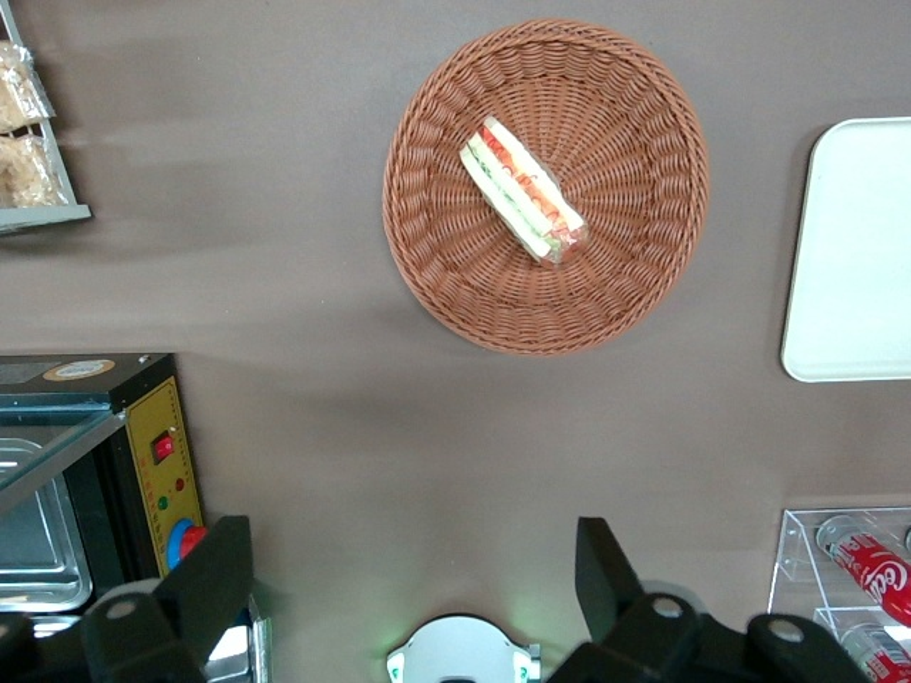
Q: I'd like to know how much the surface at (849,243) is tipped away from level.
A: About 0 deg
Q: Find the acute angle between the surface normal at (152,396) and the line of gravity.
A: About 90 deg
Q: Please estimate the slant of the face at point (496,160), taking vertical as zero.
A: About 43 deg
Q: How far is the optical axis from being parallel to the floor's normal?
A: About 17 deg
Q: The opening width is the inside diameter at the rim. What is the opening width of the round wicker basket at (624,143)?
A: About 0.275 meters
